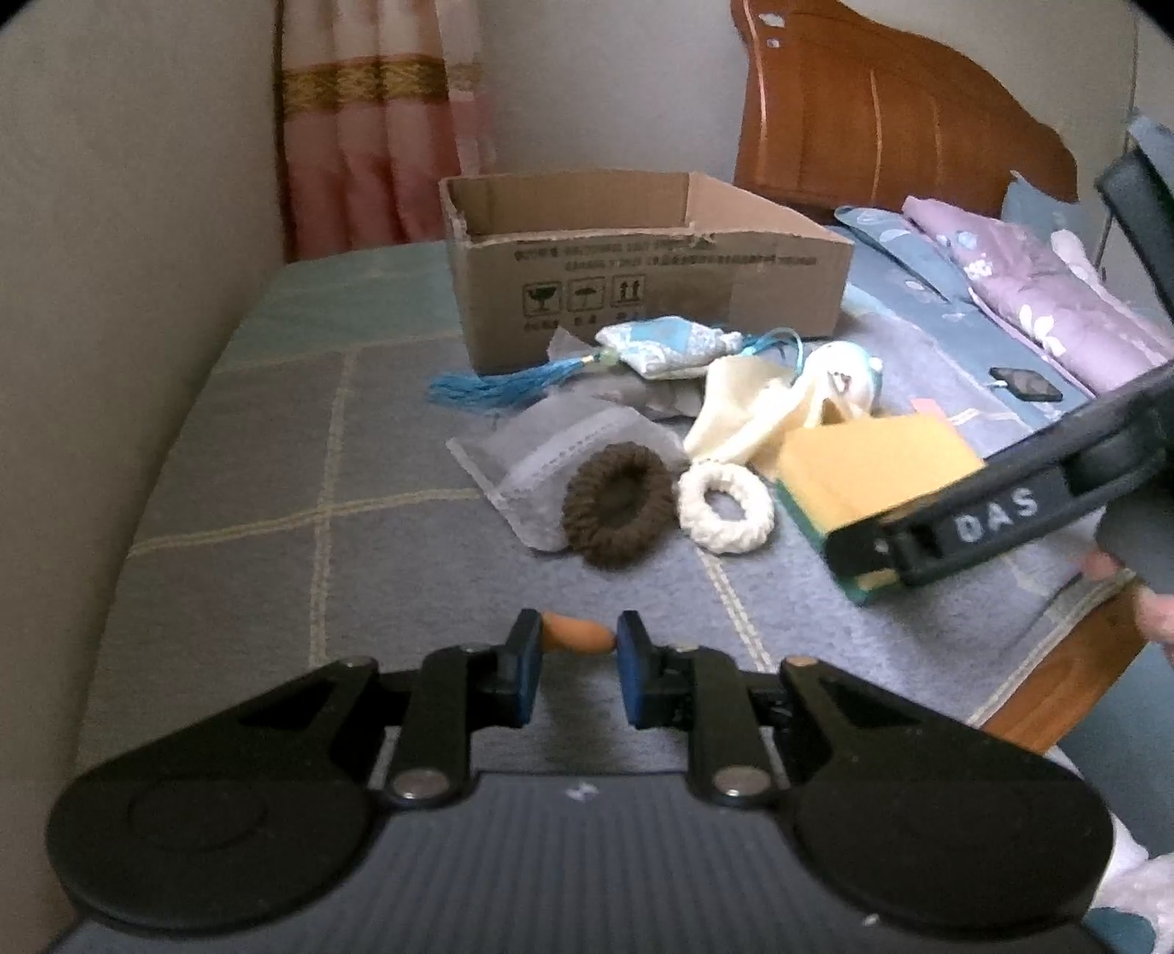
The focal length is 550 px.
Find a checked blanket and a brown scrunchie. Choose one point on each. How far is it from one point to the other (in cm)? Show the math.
Checked blanket: pixel (294, 456), depth ≈ 24.1 cm
Brown scrunchie: pixel (617, 503), depth ≈ 20.5 cm
Gap in the image plane ≈ 15.5 cm
Depth gap = 24.1 - 20.5 = 3.6 cm
Straight-line distance = √(gap in the image plane² + depth gap²) = √(15.5² + 3.6²) = 15.9 cm
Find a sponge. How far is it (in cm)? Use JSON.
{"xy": [874, 463], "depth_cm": 20.2}
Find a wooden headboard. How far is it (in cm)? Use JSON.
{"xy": [881, 118], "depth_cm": 97.8}
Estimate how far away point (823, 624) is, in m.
0.183
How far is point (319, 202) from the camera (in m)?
0.607
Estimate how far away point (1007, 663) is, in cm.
16.4
